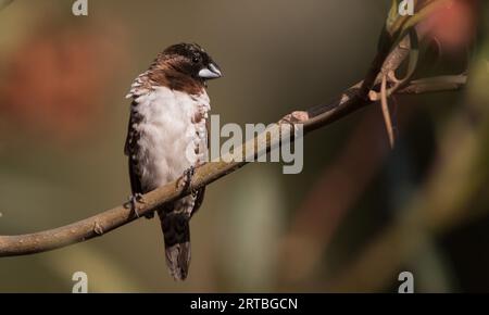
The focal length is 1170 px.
Which sits closer to the camera, pixel (139, 123) or pixel (265, 211), in this frame?
pixel (265, 211)
Camera-to-perched bird range? Use centimeters.
around 47.0 centimeters
If you measured straight from the perched bird at (172, 139) to pixel (439, 99) with a ruler, what would you get? Use centimeters.
around 17.2 centimeters
Are the camera and pixel (268, 47) separated by more than 100 centimeters? Write 1 for yes and 0 for no.
0
Depth reading at pixel (439, 99)? Use centimeters.
around 32.0 centimeters
Can you estimate how far pixel (139, 123) is from pixel (265, 211)? Use centimeters.
around 16.8 centimeters
